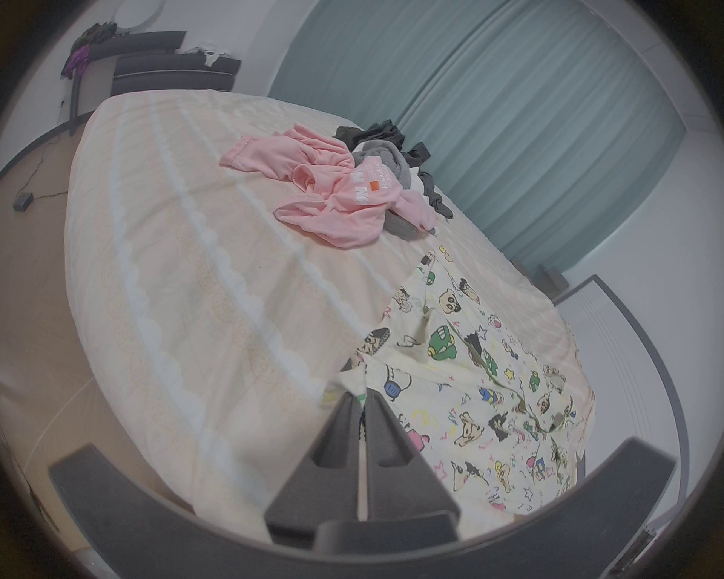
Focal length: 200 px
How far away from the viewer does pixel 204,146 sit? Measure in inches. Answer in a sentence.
The range from the camera to pixel 204,146 is 8.6 inches.
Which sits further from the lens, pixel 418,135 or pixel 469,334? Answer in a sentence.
As for pixel 469,334 and pixel 418,135, the farther away is pixel 418,135.
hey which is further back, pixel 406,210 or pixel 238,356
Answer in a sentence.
Given pixel 406,210 and pixel 238,356, the farther one from the lens is pixel 406,210.
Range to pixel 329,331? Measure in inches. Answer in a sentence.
Measured from the camera, pixel 329,331 is 6.7 inches away.
